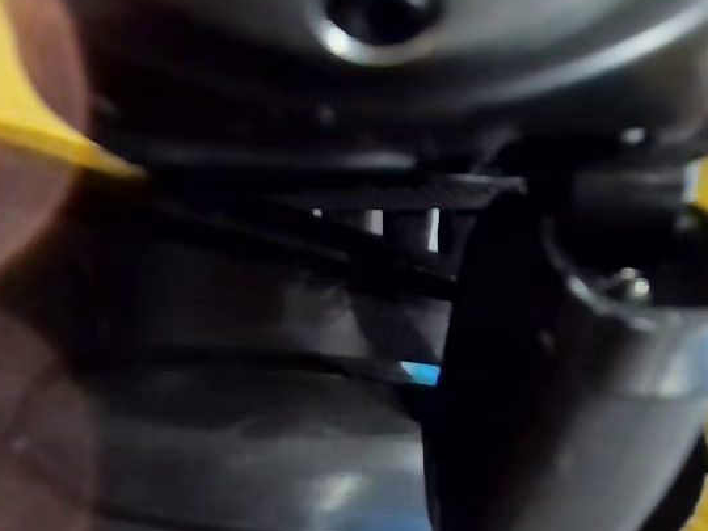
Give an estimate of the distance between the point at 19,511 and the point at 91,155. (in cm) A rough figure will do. 9
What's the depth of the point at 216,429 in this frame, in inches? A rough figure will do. 3
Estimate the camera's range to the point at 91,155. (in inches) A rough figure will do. 3
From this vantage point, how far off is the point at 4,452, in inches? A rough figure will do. 4
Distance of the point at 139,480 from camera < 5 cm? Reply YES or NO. NO
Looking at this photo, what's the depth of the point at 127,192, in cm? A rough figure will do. 8
